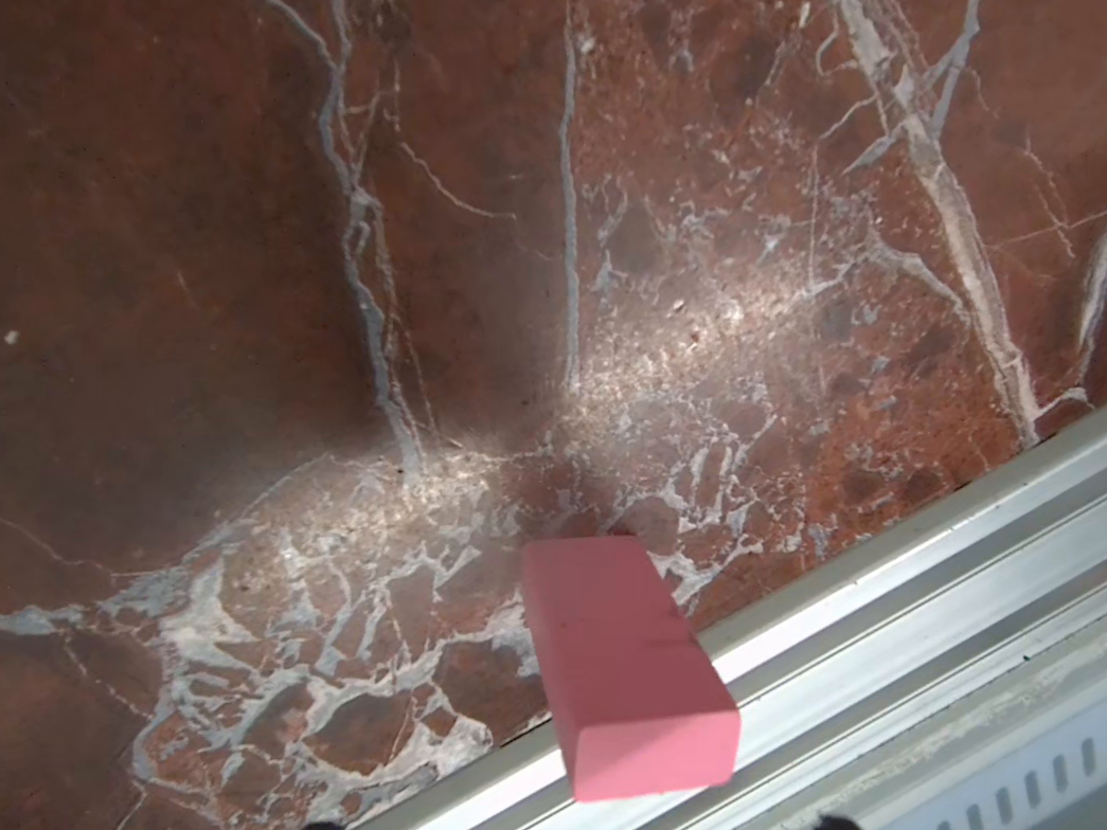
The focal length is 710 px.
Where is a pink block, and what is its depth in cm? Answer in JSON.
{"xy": [642, 706], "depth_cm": 11.9}
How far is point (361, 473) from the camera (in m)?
0.153
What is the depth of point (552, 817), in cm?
19.7
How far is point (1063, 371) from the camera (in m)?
0.186
